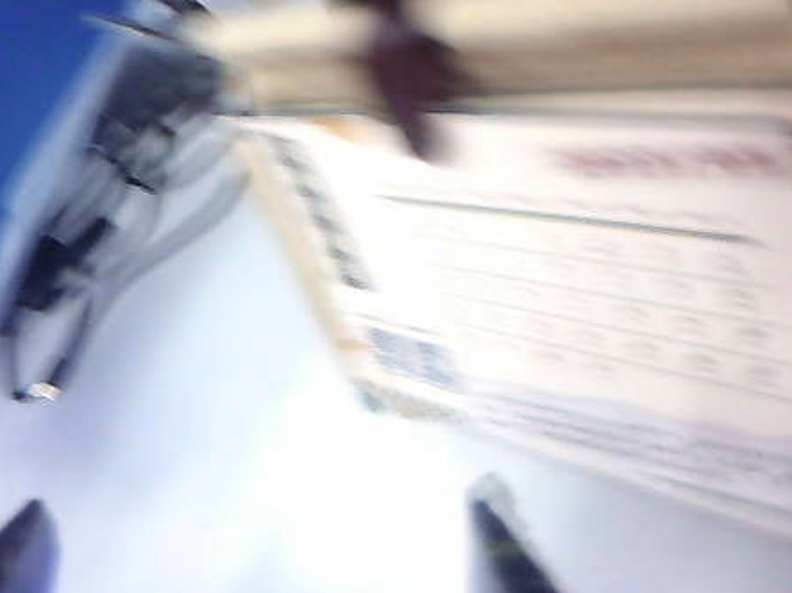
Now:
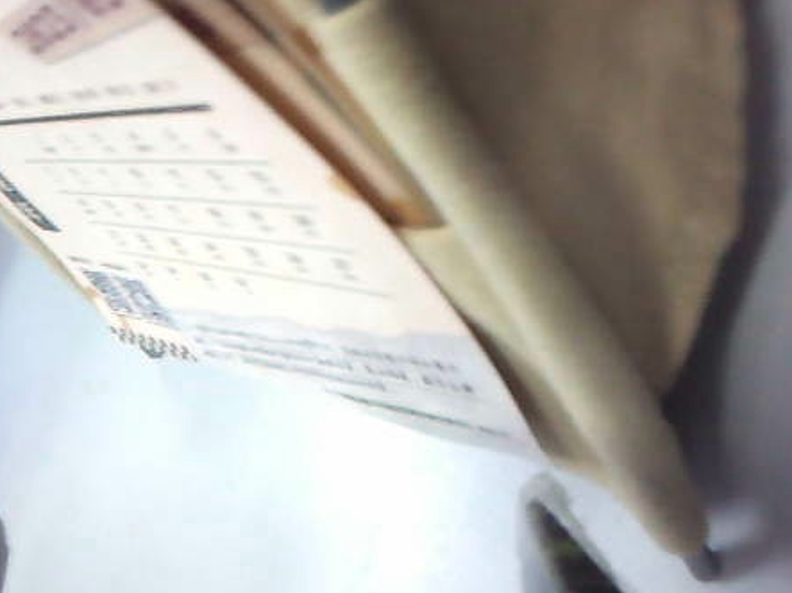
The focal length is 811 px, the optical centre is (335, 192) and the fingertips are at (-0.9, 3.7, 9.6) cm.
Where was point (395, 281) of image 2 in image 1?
out of view
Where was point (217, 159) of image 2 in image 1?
[697, 274]
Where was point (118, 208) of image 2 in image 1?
[496, 287]
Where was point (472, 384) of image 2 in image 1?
out of view
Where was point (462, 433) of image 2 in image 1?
out of view
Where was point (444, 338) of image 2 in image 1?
out of view
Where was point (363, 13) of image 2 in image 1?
out of view
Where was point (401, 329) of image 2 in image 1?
out of view
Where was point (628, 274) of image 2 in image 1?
out of view
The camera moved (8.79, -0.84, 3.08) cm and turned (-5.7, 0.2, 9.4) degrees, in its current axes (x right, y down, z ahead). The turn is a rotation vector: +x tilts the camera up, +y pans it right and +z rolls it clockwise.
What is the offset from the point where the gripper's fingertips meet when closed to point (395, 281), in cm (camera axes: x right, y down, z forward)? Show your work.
In image 1: out of view, so can't triangulate
Depth by eye ~ 12.6 cm
Right of the camera = (x - centre x) * depth / focal length = (395 - 335) * 12.6 / 811 = 0.9 cm
Down from the camera = (y - centre y) * depth / focal length = (281 - 192) * 12.6 / 811 = 1.4 cm
Offset = (right, down, depth) - fingertips = (0.9, 1.4, 12.6) - (-0.9, 3.7, 9.6) = (1.8, -2.3, 3.0) cm
Between the fingers? no
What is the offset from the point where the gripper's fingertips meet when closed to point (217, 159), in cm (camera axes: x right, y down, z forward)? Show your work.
In image 1: (697, 274)
Lens distortion: small
With the camera's turn undone = (697, 274) rotated by (5.7, -0.2, -9.4) degrees = (695, 134)
Disparity in x = 695 - 217 = 478 px
Pixels from centre = 695 - 335 = 360 px
Depth = (focal length * move right - pixels from centre * move ahead) / disparity = (811 * 8.79 - 360 * 3.08) / 478 = (7128.69 - 1108.8) / 478 = 6019.89 / 478 = 12.6 cm
Right of the camera = (x - centre x) * depth / focal length = (217 - 335) * 12.6 / 811 = -1.8 cm
Down from the camera = (y - centre y) * depth / focal length = (159 - 192) * 12.6 / 811 = -0.5 cm
Offset = (right, down, depth) - fingertips = (-1.8, -0.5, 12.6) - (-0.9, 3.7, 9.6) = (-0.9, -4.2, 3.0) cm
Between the fingers? no
